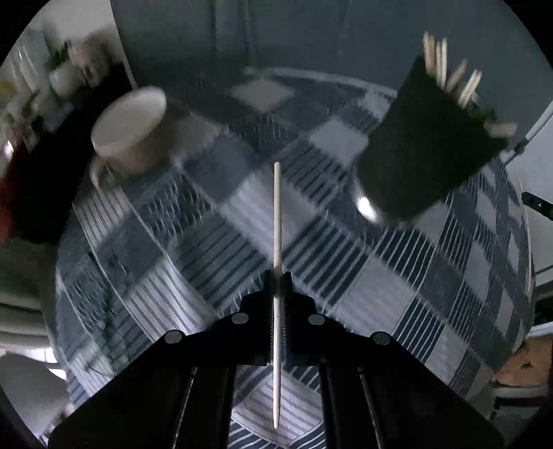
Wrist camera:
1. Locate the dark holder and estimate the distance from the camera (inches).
column 429, row 152, 5 inches
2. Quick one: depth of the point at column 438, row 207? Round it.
roughly 10 inches
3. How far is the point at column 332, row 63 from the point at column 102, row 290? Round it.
roughly 19 inches
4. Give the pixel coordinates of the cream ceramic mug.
column 133, row 133
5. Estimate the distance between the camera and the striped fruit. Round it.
no striped fruit in view
